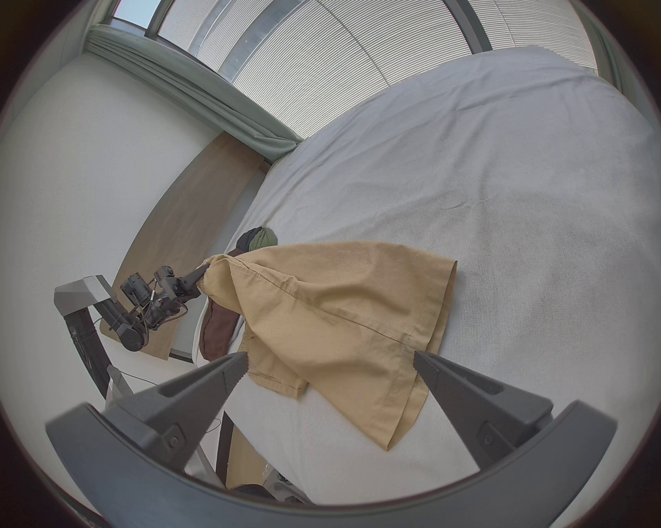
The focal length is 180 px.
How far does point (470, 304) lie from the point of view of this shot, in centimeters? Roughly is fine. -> 16 cm.
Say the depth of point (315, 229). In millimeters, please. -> Point (315, 229) sits about 421 mm away.
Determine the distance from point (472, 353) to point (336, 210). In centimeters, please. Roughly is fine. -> About 36 cm apart.
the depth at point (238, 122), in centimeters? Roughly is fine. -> I'd estimate 92 cm.
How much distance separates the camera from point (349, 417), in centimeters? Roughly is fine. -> Close to 16 cm.
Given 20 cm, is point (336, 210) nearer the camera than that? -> No
